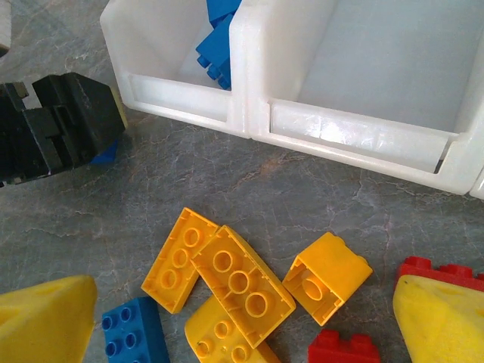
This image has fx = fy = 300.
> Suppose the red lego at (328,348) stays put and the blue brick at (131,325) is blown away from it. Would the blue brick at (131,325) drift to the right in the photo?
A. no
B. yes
A. no
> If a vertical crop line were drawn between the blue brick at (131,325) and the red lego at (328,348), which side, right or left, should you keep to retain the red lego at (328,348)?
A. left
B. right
B. right
